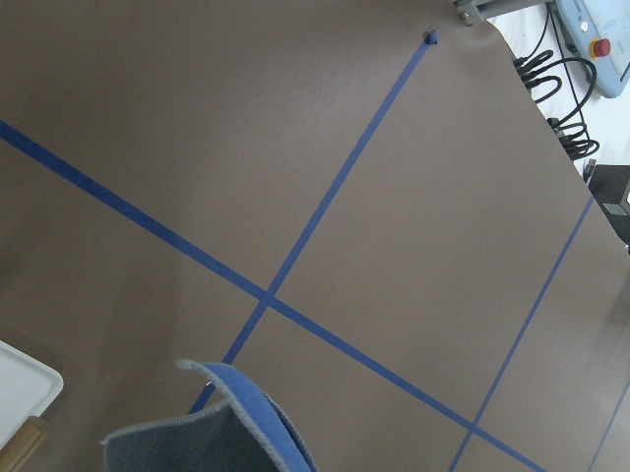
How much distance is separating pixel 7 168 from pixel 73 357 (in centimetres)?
14.7

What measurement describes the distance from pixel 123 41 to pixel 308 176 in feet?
0.619

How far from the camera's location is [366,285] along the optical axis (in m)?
0.497

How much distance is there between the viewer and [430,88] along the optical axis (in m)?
0.501

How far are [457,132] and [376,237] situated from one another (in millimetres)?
163

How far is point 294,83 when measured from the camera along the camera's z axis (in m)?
0.415

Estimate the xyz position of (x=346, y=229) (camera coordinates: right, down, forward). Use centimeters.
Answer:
(3.1, -0.9, 47.1)

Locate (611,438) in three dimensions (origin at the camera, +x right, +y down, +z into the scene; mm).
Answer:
(581, 392, 892)

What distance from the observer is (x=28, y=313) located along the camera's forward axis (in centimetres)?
33.1

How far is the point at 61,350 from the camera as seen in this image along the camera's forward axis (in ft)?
1.137

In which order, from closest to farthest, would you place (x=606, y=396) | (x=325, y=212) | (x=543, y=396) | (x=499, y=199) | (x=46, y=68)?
(x=46, y=68), (x=325, y=212), (x=499, y=199), (x=543, y=396), (x=606, y=396)

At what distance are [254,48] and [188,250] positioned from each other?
0.592 ft

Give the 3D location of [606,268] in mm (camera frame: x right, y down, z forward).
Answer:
(493, 51, 773)

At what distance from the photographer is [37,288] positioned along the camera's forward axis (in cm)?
33.2

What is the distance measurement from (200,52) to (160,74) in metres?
0.037

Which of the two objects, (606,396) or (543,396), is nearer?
(543,396)

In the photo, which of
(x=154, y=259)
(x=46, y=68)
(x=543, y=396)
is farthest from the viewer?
(x=543, y=396)

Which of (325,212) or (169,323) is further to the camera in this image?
(325,212)

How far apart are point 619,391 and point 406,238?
0.669 m

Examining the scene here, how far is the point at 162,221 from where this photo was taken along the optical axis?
37.2cm

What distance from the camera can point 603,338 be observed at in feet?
2.651

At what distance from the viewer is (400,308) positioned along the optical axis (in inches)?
20.81

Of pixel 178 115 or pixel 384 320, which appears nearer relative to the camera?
pixel 178 115
